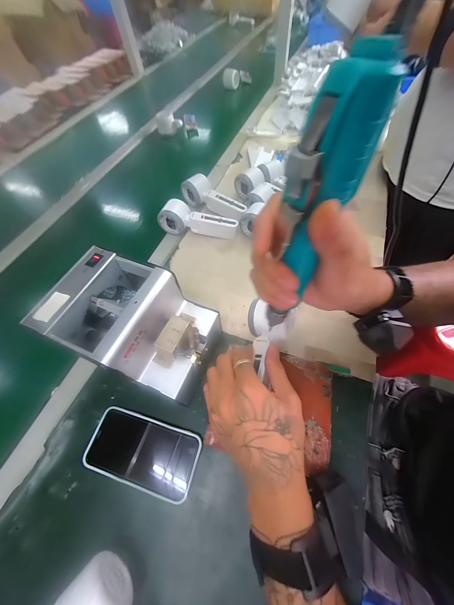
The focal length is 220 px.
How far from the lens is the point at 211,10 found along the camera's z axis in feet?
5.237

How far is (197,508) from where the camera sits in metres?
0.266

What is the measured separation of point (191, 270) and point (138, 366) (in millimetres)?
220

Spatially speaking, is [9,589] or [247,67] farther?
[247,67]

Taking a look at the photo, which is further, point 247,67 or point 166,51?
point 166,51

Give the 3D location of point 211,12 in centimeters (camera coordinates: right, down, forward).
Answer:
(-11.0, -209.5, 161.8)

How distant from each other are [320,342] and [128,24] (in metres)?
1.475

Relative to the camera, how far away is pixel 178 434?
11.98 inches

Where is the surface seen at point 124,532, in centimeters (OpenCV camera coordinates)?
(-11.7, 26.2, 25.5)

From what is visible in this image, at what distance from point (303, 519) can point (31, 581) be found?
0.306m

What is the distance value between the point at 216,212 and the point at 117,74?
1.084 m

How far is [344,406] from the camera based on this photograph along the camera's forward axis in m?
0.317

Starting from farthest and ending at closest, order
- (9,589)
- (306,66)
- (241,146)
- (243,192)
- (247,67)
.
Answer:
(247,67) > (306,66) > (241,146) > (243,192) > (9,589)

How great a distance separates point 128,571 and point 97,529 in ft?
0.180

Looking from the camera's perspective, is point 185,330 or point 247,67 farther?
point 247,67

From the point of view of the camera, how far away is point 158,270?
265mm

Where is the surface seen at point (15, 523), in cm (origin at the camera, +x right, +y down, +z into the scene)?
(-24.8, 25.9, 26.2)

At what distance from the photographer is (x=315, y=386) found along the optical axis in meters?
0.288

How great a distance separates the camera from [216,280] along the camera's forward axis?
42.6 cm

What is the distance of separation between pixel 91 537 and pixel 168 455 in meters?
0.111

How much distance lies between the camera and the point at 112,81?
1018 mm

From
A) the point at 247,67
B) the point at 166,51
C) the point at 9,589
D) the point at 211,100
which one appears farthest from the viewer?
the point at 166,51

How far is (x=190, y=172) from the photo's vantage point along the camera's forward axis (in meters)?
1.164
